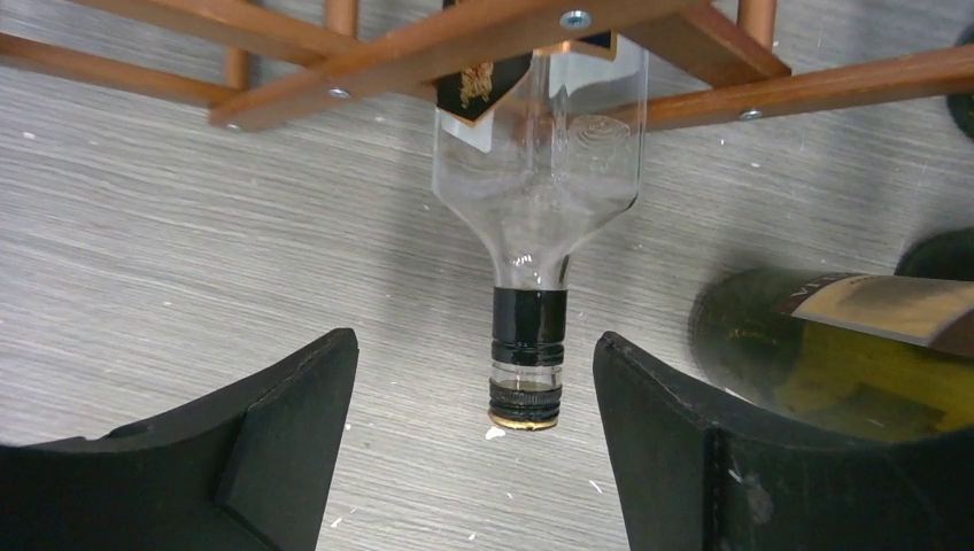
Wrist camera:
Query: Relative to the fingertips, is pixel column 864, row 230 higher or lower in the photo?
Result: Higher
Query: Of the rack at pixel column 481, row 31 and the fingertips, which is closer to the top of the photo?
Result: The rack at pixel column 481, row 31
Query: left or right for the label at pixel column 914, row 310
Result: right
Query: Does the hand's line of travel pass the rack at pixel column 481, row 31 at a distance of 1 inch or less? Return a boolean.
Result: False
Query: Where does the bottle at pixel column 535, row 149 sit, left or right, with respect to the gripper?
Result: right
